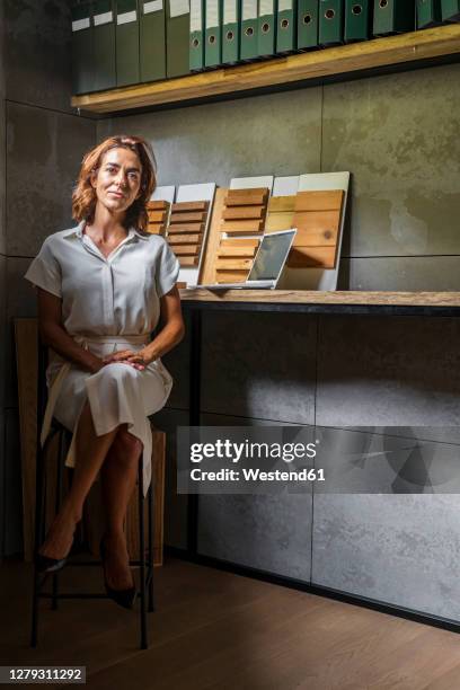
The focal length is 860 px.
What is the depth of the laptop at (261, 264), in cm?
317.2
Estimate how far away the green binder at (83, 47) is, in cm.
376.8
